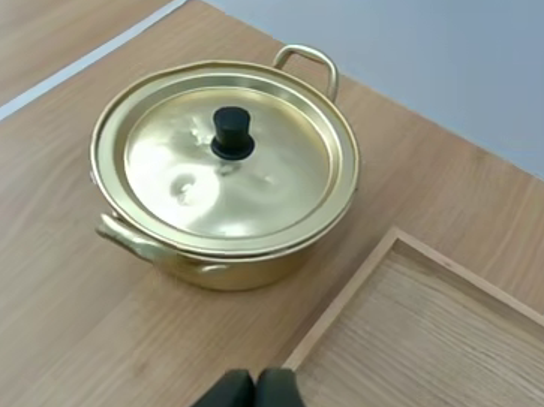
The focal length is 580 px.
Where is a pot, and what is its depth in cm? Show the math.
Pixel: (225, 163)
Opposite edges: (106, 198), (356, 150)
Span in pixels = √((356 − 106)² + (198 − 150)²) = 255 px
Physical span ≈ 16.0 cm
Depth = focal length × physical span ÷ span in pixels = 580 × 16.0 ÷ 255 = 36.4 cm
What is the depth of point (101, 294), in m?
0.380
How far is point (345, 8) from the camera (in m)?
0.498
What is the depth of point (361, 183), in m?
0.470
